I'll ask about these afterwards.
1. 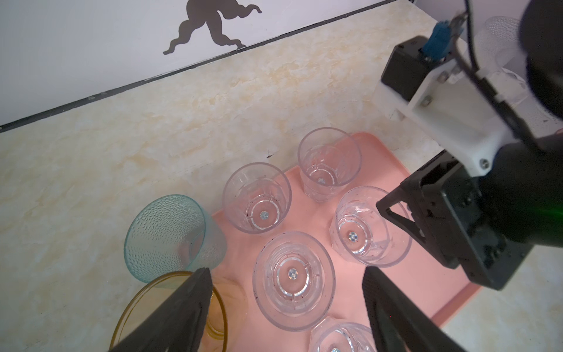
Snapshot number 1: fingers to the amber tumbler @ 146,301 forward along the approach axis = 4 centimetres
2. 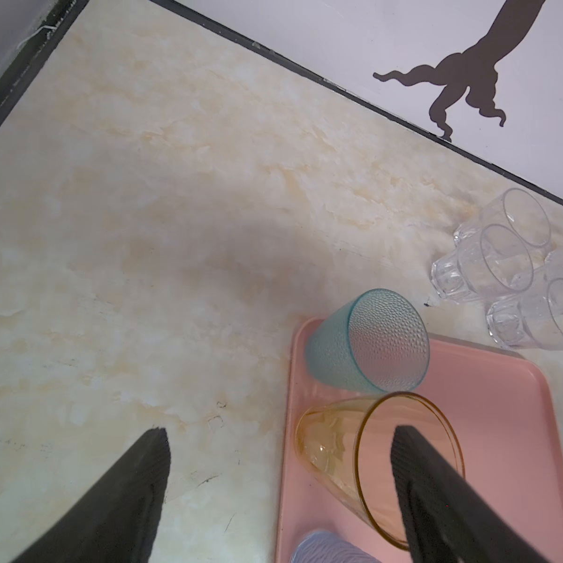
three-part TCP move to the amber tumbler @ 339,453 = right 4 centimetres, down 11 centimetres, forward 8 centimetres
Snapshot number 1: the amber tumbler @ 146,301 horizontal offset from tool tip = left 11 centimetres
